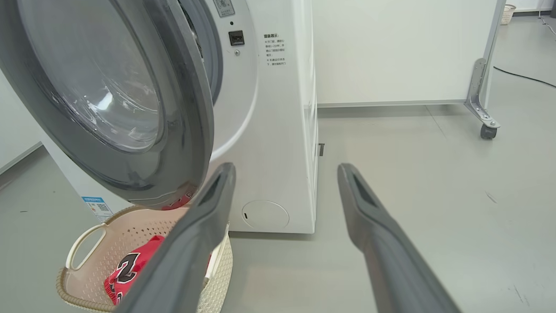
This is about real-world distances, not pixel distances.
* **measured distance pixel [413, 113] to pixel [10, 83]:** 47.3 inches
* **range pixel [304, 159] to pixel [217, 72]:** 8.4 inches
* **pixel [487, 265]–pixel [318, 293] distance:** 13.6 inches
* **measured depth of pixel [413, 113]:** 42.2 inches
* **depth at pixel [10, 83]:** 17.1 inches
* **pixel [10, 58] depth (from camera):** 17.0 inches
